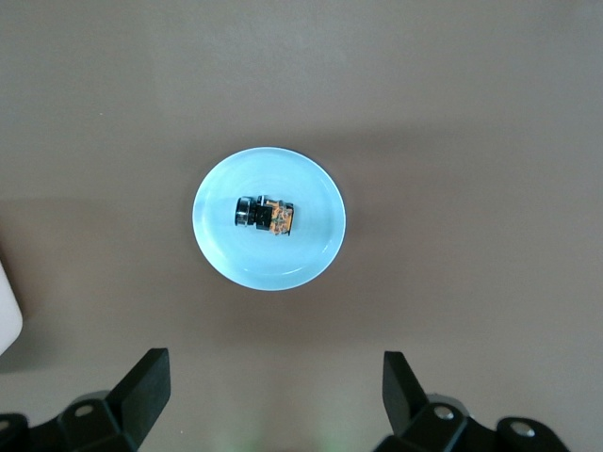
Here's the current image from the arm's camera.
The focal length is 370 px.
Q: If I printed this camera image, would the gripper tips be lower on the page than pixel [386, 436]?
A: No.
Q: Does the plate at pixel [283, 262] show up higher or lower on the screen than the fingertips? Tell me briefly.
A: In the image, the plate at pixel [283, 262] appears higher than the fingertips.
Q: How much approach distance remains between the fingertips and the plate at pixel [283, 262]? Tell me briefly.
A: That'd be 31.7 cm.
